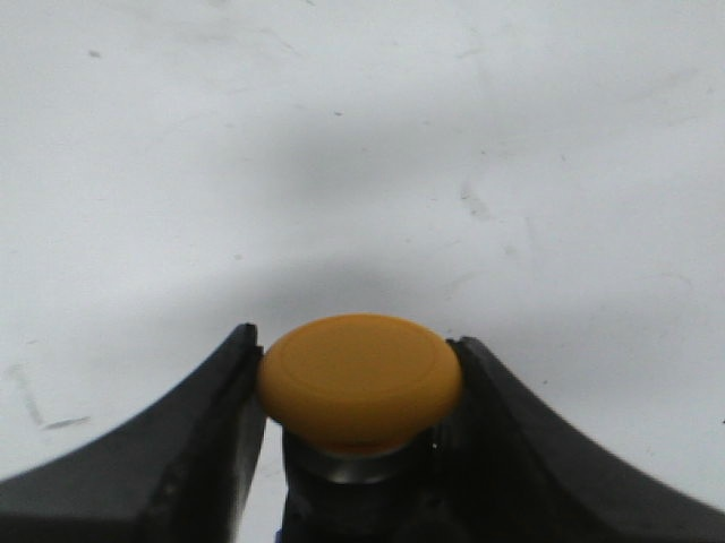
Does the width of the yellow cap exceed 0.016 m?
yes
camera to the yellow cap distance pls
(in meters)
0.098 m.
